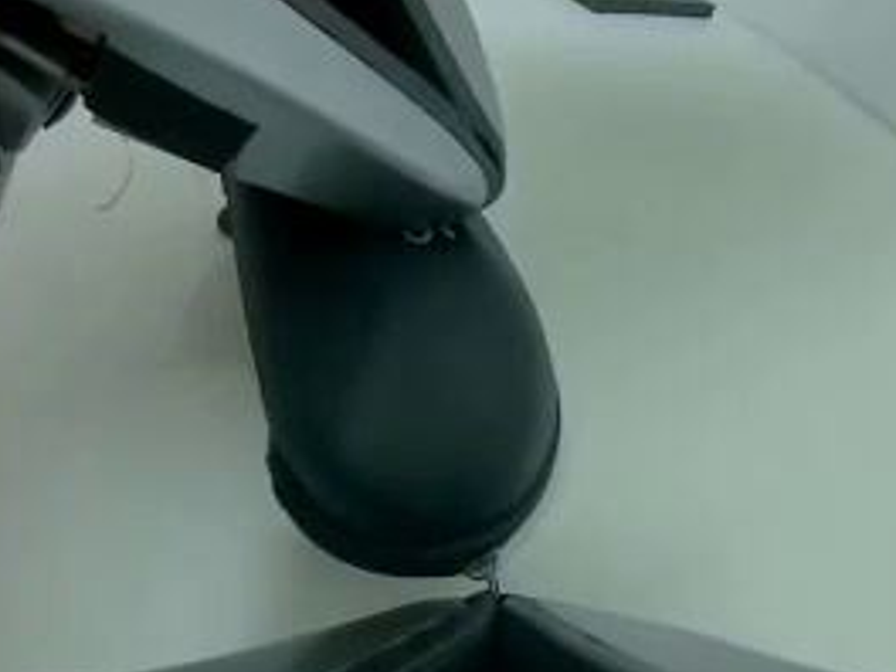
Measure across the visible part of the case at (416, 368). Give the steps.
True size ≈ 6.2 cm
Edges: (259, 393), (547, 348)
Size in pixels = √((547 - 259)² + (393 - 348)²) = 291 px
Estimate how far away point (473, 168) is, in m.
0.099
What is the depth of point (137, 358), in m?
0.139
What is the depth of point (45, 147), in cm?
19.2
